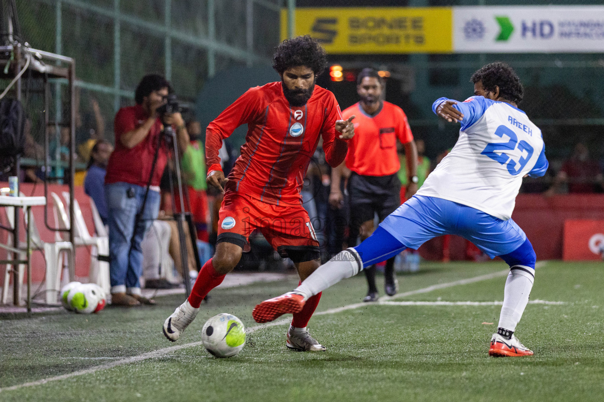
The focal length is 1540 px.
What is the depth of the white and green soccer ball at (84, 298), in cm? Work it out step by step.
Endpoints: (67, 298), (105, 298)
Physical span ≈ 35.2 cm
Span in pixels = 105 - 67 = 38 px
Depth = focal length × physical span / span in pixels = 1540 × 35.2 / 38 = 1426.5 cm
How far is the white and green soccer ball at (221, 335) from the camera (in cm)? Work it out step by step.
Endpoints: (201, 335), (245, 335)
Physical span ≈ 26.9 cm
Span in pixels = 245 - 201 = 44 px
Depth = focal length × physical span / span in pixels = 1540 × 26.9 / 44 = 941.5 cm
